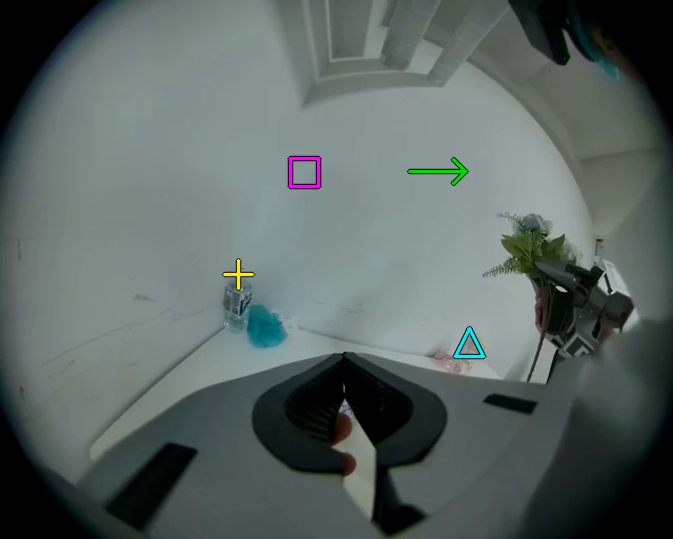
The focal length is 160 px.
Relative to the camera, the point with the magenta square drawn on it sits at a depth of 479 mm.
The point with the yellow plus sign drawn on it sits 420 mm from the camera.
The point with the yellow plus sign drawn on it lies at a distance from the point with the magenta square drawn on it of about 393 mm.
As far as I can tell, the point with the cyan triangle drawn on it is 467 mm from the camera.
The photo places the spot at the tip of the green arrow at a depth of 478 mm.
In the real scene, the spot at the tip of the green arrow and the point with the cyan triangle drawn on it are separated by 673 mm, point to point.
